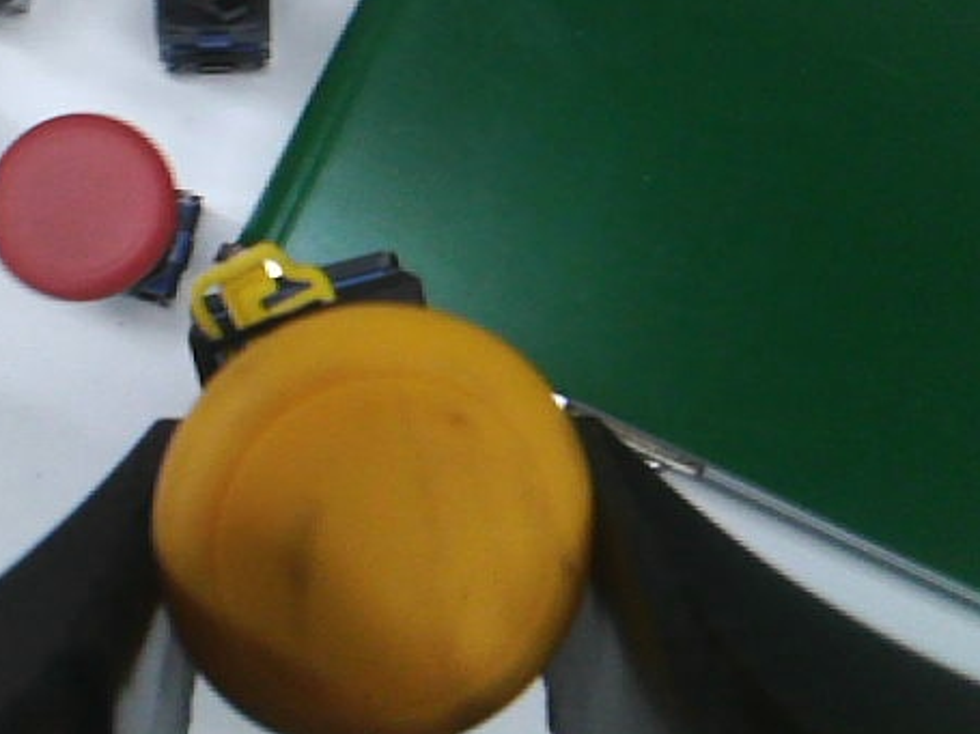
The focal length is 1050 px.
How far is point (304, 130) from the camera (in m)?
0.228
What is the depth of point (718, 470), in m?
0.226
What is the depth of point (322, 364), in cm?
9.6
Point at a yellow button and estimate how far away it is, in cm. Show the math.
Pixel: (369, 519)
Endpoints: (161, 469), (588, 552)
Size in the image = sqrt((588 - 161)^2 + (552 - 469)^2) = 435 px
Actual size: about 4.0 cm
Distance from the camera = focal length * actual size / size in the image = 1050 * 4.0 / 435 = 9.7 cm
